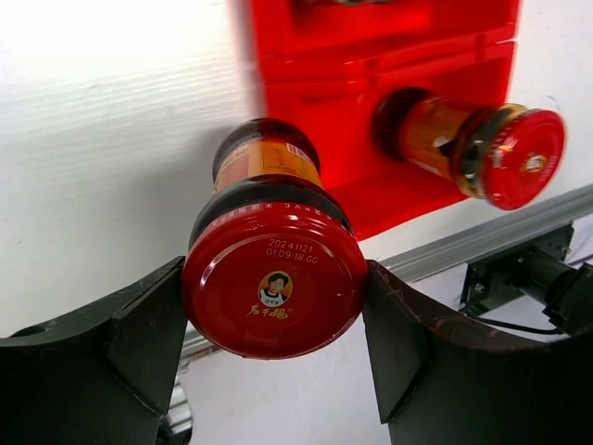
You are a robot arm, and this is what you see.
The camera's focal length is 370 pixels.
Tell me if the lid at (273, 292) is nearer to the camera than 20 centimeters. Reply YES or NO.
YES

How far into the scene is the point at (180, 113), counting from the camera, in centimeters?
26.4 centimeters

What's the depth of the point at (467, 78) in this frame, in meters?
0.289 meters

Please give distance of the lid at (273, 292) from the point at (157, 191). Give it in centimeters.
19.1 centimeters

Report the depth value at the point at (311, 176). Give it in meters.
0.164 meters

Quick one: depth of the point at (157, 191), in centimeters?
28.2 centimeters

